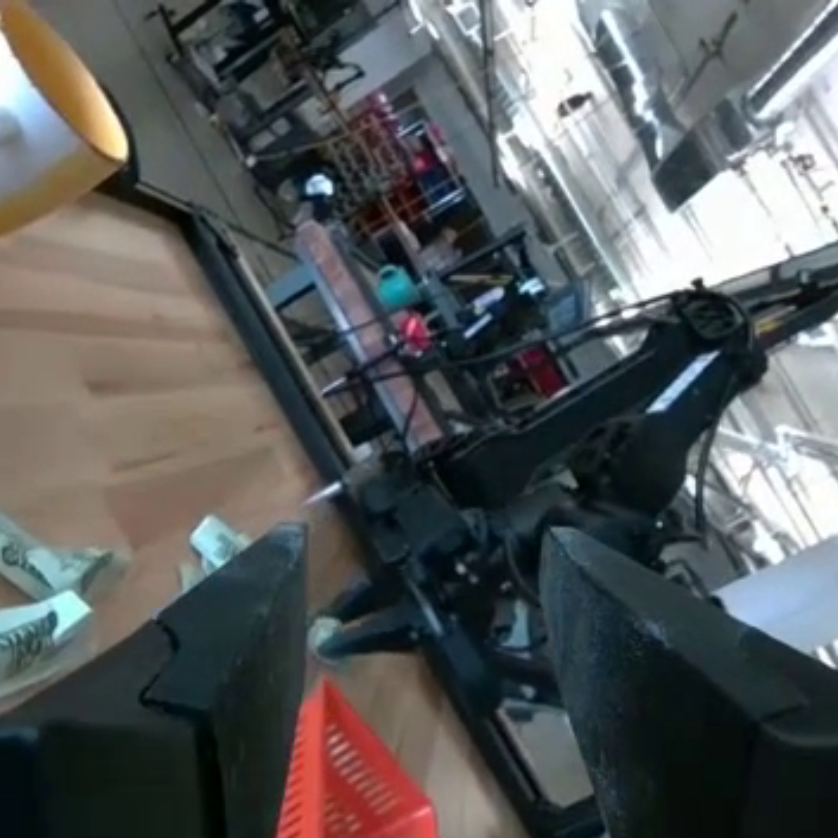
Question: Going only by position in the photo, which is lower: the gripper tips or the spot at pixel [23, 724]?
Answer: The spot at pixel [23, 724] is lower in the photo.

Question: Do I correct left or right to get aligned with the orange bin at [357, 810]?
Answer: Pretty sure it's left.

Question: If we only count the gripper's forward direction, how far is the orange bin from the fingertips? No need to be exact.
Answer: Approximately 229 mm.

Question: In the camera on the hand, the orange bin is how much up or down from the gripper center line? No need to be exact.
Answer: I'd say 283 mm down.

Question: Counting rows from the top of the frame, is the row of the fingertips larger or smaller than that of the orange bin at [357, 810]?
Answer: The row number is smaller for the fingertips.

